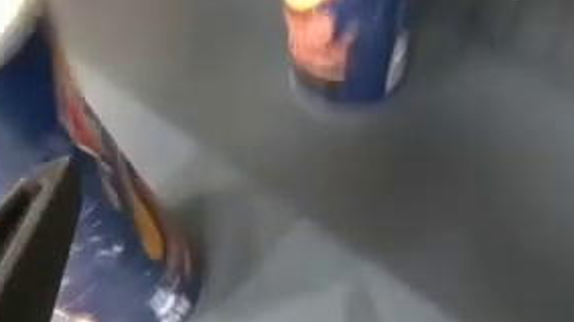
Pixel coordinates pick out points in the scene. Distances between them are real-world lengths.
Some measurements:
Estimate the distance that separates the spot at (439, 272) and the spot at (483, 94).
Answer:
That's roughly 0.119 m.
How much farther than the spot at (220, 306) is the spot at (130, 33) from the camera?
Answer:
By about 0.126 m.
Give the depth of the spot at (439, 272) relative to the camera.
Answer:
Depth: 0.336 m.
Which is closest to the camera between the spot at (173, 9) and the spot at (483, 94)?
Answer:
The spot at (483, 94) is nearer the lens.
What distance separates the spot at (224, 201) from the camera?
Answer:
It's about 0.373 m away.
